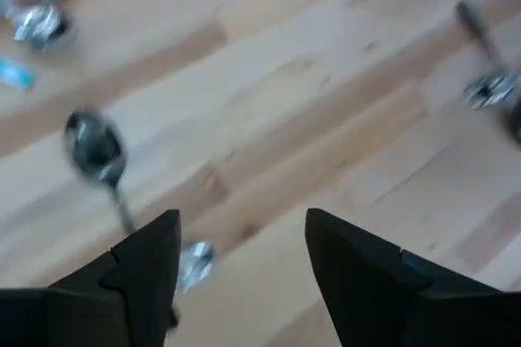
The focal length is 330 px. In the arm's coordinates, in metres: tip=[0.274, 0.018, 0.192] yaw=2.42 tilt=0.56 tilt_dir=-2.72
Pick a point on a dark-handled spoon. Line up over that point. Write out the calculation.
Dark-handled spoon: at (101, 157)
Where the gripper would land: (171, 220)
Gap right in the picture ~ -0.062 m
Gap up in the picture ~ 0.052 m
Picture right, in the arm's axes = (cos(yaw), sin(yaw)) = (cos(2.42), sin(2.42)) = (-0.751, 0.661)
Picture up, in the arm's axes = (-sin(yaw), cos(yaw)) = (-0.661, -0.751)
Move = gap right * picture right + gap up * picture up = -0.062 * (-0.751, 0.661) + 0.052 * (-0.661, -0.751) = (0.012, -0.080) m
Goal = tip + move = (0.274, 0.018) + (0.012, -0.080) = (0.286, -0.062) m
Distance to move = sqrt(0.012**2 + (-0.080)**2) = 0.081 m
Lined up to begin with (within 0.02 m)? 0.081 >= 0.02, so no
